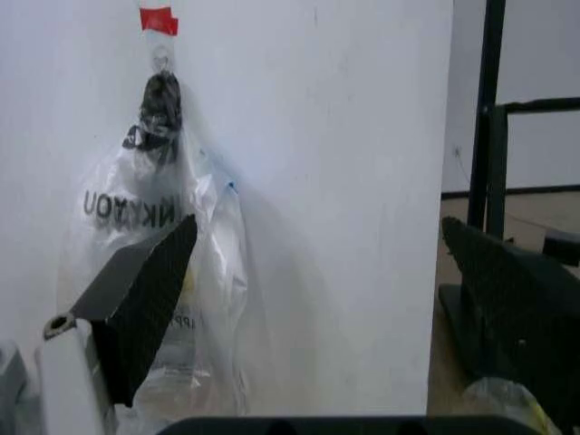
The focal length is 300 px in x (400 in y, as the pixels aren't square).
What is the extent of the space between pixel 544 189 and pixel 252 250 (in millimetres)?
2460

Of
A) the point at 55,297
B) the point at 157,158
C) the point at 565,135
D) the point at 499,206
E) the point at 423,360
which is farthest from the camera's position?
the point at 565,135

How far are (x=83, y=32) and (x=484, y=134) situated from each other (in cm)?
106.0

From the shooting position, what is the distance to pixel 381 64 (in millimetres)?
525

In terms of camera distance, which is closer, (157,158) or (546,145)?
(157,158)

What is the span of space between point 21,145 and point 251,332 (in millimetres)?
472

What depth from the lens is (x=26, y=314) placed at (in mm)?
546

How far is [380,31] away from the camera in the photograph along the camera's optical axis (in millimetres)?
515

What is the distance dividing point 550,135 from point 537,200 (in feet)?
1.181

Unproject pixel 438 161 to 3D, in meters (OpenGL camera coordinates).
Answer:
(0.292, 0.084, -0.563)

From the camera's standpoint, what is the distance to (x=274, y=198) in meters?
0.547

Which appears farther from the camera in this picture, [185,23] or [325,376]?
[325,376]

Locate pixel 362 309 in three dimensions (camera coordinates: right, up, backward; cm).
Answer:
(15.6, -13.7, -59.9)

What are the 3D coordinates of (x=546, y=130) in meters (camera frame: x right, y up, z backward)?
(1.744, 0.448, -1.949)

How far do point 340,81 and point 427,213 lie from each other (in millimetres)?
260

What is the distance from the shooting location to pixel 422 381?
64.0 centimetres

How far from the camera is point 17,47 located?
1.550 ft

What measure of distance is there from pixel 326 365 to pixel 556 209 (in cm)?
239.3

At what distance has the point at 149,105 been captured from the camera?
1.522 feet

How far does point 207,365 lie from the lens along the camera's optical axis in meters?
0.498

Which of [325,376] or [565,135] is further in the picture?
[565,135]

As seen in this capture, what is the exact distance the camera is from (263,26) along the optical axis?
0.497 meters

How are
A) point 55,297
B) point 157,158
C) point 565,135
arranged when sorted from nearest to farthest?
point 157,158
point 55,297
point 565,135
